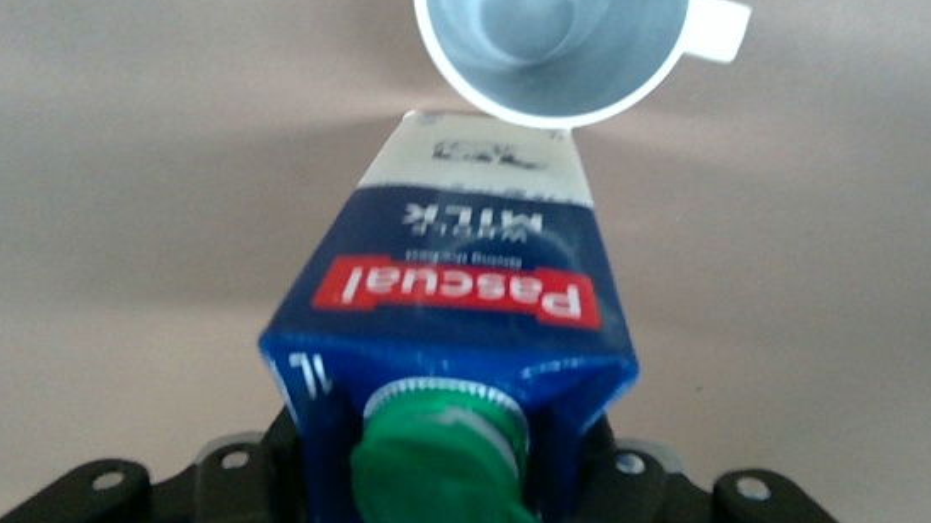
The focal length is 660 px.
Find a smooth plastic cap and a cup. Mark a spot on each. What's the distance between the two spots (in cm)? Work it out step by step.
Smooth plastic cap: at (439, 462), depth: about 11.0 cm
Cup: at (559, 0), depth: about 27.8 cm
Gap across the image: about 12.8 cm
Depth gap = 27.8 - 11.0 = 16.8 cm
Distance = sqrt(gap across the image^2 + depth gap^2) = sqrt(12.8^2 + 16.8^2) = 21.1 cm
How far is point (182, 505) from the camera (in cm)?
10.9
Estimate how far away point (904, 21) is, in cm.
28.9
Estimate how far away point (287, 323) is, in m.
0.12
